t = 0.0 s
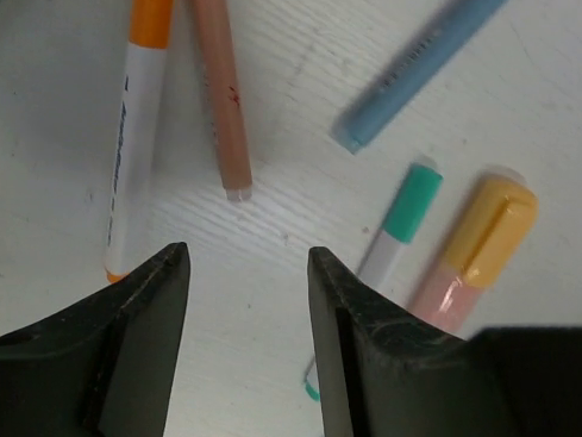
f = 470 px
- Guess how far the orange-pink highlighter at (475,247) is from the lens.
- ~20.3cm.
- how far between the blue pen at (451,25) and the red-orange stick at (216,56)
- ~8.4cm.
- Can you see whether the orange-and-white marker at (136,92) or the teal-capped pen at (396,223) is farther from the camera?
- The teal-capped pen.
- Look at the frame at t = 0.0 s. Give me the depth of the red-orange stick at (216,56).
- ~15.4cm.
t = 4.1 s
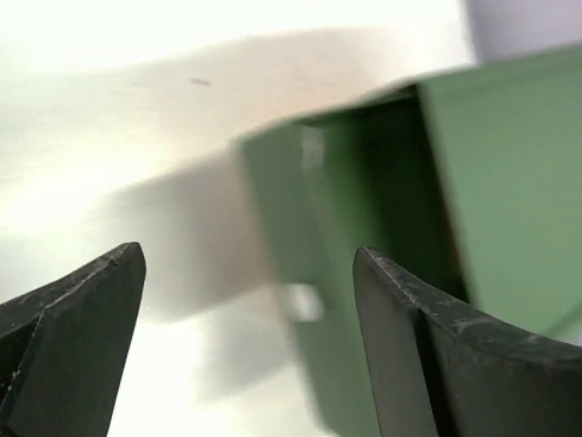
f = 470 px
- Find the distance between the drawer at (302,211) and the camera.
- ~22.6cm.
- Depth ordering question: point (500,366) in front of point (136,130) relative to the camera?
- Yes.
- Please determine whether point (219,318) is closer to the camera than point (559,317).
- No.
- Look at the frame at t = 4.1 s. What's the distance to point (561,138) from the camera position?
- ~32.0cm.
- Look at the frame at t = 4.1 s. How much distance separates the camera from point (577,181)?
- ~32.9cm.
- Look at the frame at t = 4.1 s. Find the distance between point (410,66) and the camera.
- ~55.4cm.
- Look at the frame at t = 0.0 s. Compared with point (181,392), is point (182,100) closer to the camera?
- Yes.
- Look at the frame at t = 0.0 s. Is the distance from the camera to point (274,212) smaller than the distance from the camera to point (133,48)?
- No.
